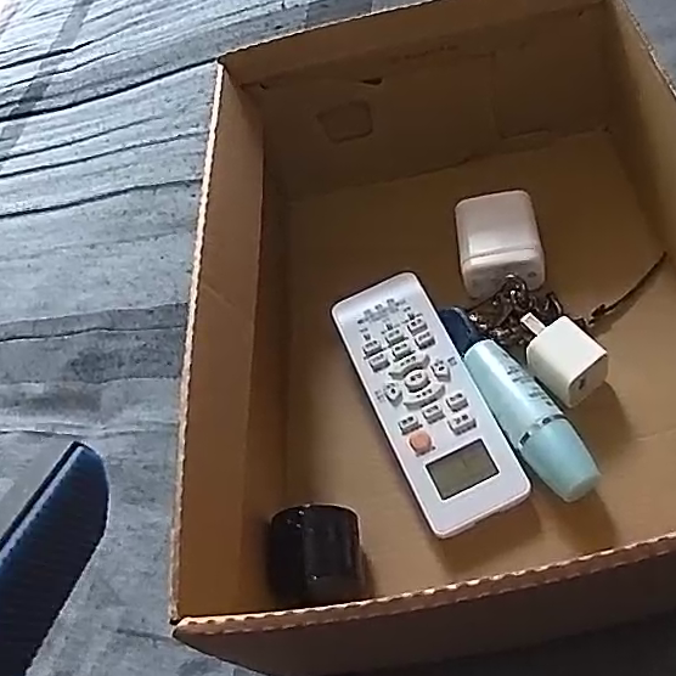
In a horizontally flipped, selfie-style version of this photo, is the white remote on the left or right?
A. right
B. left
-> B
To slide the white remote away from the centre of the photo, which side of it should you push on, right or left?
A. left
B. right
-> A
